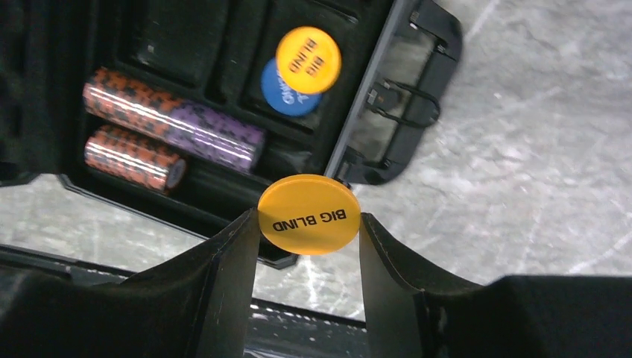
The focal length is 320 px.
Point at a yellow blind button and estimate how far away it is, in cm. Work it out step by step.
Position in the image: (308, 208)
Edges: (258, 214), (359, 214)
Apparent span = 359 - 258 = 101 px
Real span ≈ 4.4 cm
Depth = focal length × real span / apparent span = 320 × 4.4 / 101 = 13.9 cm
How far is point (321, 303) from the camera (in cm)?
34.4
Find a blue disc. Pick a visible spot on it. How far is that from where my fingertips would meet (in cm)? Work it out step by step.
Where the fingertips would meet: pixel (309, 218), depth ≈ 14.9 cm
Blue disc: pixel (293, 104), depth ≈ 26.2 cm
Ahead = object depth - fingertip depth = 26.2 - 14.9 = 11.3 cm
Right of the fingertips ≈ -1.8 cm
Down from the fingertips ≈ -7.8 cm
Straight-line distance = √(ahead² + right² + down²) = √(11.3² + (-1.8)² + (-7.8)²) = 13.8 cm
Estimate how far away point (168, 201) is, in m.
0.278
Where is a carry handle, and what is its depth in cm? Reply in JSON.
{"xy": [431, 20], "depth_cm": 21.3}
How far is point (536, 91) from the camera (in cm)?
25.5
